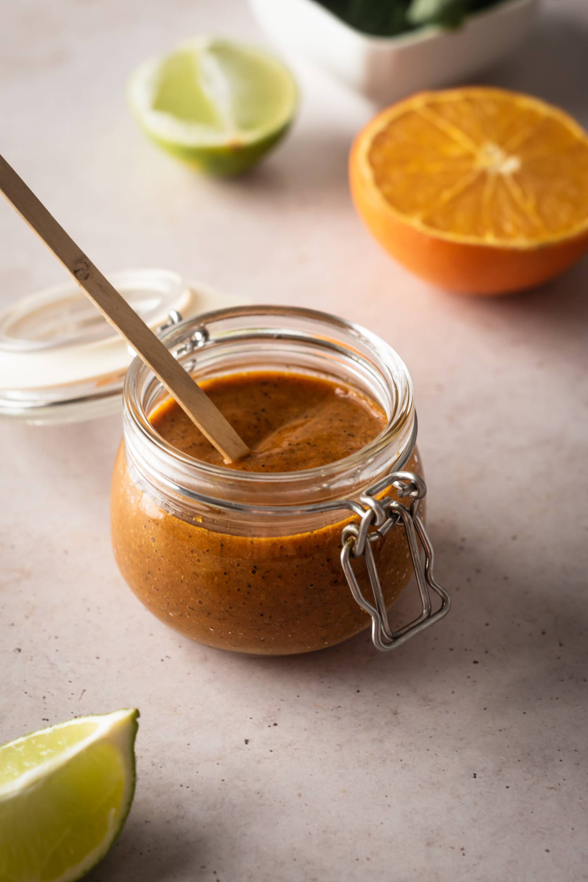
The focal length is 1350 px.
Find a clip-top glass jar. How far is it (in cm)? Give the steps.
Location: (275, 518)
Opposite edges: (238, 309), (302, 650)
Apparent size = √((302 - 238)² + (650 - 309)²) = 347 px
True size ≈ 9.4 cm
Depth = focal length · true size / apparent size = 1350 · 9.4 / 347 = 36.6 cm
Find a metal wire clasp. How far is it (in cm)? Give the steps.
Location: (376, 532)
Opposite edges: (387, 475), (399, 645)
Apparent size = √((399 - 387)² + (645 - 475)²) = 170 px
True size ≈ 4.5 cm
Depth = focal length · true size / apparent size = 1350 · 4.5 / 170 = 35.7 cm
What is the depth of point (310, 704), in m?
0.386
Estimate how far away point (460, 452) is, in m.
0.469
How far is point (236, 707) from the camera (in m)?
0.385
